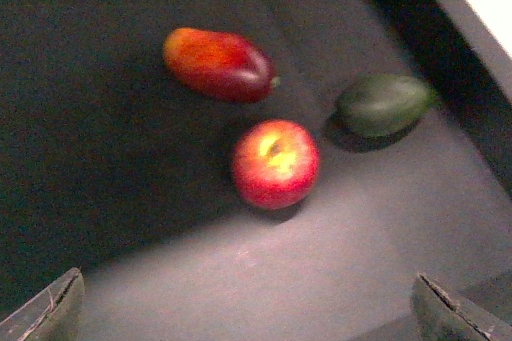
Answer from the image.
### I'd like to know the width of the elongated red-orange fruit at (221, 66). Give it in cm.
6.8 cm.

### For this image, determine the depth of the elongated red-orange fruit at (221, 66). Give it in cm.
39.7 cm.

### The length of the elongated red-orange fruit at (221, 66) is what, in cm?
11.8 cm.

